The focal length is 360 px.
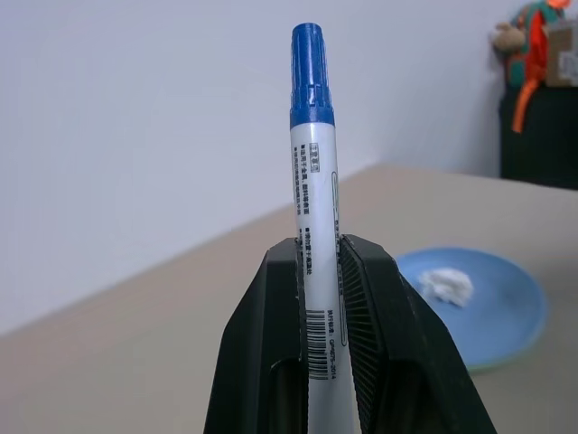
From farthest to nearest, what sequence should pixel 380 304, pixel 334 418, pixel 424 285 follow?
pixel 424 285 → pixel 334 418 → pixel 380 304

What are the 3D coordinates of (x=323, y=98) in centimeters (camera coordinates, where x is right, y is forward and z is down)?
(1.1, 10.1, -3.4)

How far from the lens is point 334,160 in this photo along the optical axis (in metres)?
0.100

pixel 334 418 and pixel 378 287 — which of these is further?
pixel 334 418

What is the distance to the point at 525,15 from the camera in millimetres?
1065

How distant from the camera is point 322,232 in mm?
96

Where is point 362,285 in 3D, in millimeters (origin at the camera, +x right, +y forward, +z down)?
(15, 71, 14)

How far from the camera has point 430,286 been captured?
1.348 feet

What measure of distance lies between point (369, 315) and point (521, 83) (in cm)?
138.4

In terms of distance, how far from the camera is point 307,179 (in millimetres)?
98

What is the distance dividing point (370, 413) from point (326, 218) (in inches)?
1.91

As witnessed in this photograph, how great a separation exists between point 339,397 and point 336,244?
40mm

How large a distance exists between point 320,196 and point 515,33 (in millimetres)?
1322

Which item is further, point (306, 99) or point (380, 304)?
point (306, 99)

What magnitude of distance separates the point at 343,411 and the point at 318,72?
9.3 centimetres

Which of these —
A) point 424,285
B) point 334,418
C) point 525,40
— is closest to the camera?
point 334,418

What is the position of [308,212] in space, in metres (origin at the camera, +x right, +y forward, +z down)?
(0.006, 0.097, -0.001)

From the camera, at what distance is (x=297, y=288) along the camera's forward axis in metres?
0.070

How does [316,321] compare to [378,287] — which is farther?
[316,321]

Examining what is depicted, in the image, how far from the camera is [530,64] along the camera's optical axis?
3.584 ft

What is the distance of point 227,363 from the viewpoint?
0.061m

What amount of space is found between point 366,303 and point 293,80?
69 mm

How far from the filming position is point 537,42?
1.057 meters
